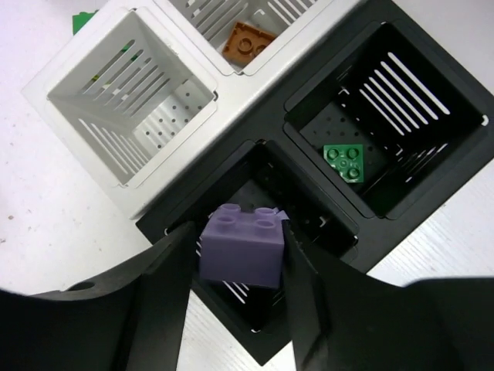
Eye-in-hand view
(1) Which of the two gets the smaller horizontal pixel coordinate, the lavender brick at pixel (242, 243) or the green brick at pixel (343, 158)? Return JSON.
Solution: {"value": "the lavender brick"}
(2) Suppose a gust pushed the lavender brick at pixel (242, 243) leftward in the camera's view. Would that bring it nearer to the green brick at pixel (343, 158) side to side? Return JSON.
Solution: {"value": "no"}
